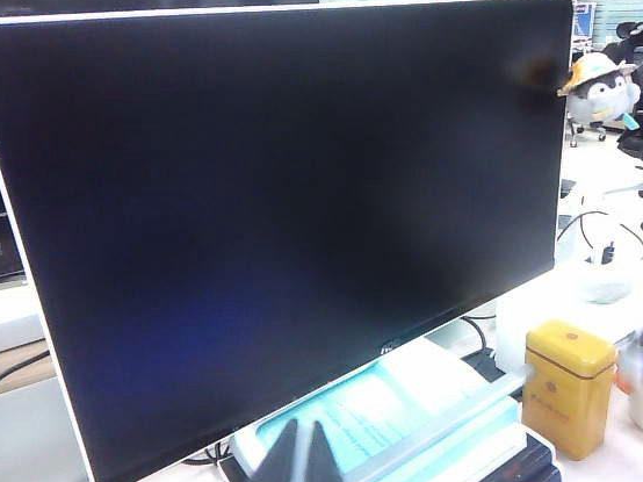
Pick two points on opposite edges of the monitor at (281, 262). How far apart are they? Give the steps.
Actual size ≈ 30.7 cm
Opposite edges: (271, 11), (288, 403)
Size in the image = √((288 − 271)² + (403 − 11)²) = 392 px
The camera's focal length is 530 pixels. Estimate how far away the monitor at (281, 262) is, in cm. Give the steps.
Distance = focal length × actual size ÷ size in the image = 530 × 30.7 ÷ 392 = 41.5 cm
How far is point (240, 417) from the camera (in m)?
0.419
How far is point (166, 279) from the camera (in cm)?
35.3
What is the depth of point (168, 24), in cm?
31.2
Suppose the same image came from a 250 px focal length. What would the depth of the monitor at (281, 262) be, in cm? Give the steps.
Distance = focal length × actual size ÷ size in the image = 250 × 30.7 ÷ 392 = 19.6 cm
